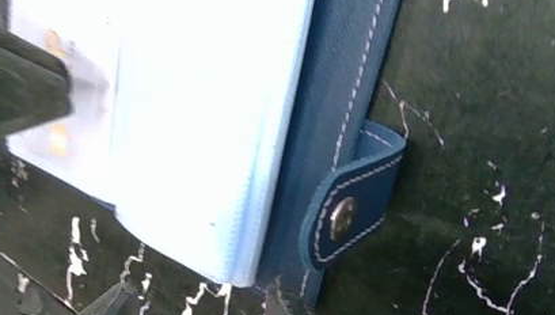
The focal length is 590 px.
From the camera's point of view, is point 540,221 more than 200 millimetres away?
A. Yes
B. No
B
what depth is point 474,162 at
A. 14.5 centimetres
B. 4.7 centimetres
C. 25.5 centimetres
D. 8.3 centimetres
A
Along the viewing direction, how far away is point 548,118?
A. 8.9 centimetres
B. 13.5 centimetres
B
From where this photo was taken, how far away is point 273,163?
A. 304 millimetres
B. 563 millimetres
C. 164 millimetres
C
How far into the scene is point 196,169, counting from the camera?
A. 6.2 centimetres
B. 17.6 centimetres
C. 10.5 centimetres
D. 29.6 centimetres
B
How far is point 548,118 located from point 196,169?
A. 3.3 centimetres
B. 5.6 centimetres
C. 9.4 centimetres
C
